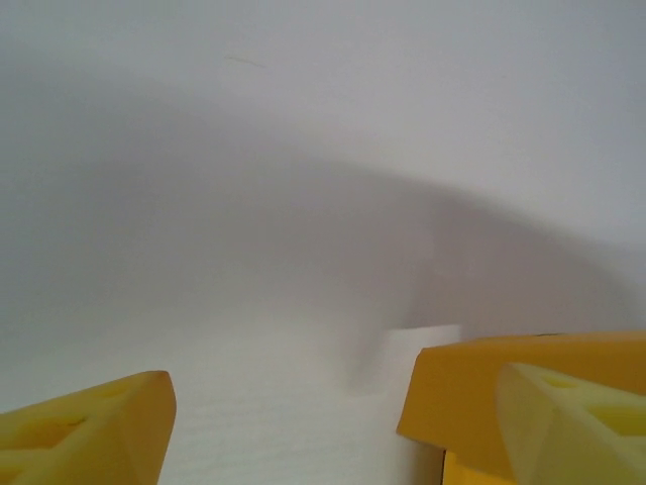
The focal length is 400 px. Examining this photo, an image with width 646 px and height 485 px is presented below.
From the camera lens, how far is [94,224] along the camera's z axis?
14.9 centimetres

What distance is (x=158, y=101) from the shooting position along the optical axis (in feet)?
0.556

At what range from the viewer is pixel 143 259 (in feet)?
0.508

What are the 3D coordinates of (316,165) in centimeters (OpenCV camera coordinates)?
(-0.2, -3.9, 20.2)

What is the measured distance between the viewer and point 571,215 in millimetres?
305

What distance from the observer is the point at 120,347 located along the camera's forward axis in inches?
5.73

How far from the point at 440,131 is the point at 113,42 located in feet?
0.609

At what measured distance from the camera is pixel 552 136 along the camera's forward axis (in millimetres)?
314

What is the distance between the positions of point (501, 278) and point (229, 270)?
176 millimetres

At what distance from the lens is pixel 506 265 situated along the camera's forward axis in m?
0.257

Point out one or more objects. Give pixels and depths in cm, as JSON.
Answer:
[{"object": "orange card", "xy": [454, 389], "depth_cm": 17.0}]

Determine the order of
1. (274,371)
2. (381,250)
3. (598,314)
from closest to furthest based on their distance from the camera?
1. (274,371)
2. (381,250)
3. (598,314)

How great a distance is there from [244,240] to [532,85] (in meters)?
0.276

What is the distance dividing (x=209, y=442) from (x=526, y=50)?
0.358m

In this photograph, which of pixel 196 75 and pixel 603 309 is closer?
pixel 196 75

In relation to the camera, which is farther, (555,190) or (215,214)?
(555,190)

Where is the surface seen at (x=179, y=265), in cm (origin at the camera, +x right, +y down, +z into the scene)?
(-5.7, 0.9, 16.1)

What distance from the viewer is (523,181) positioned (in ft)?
0.931
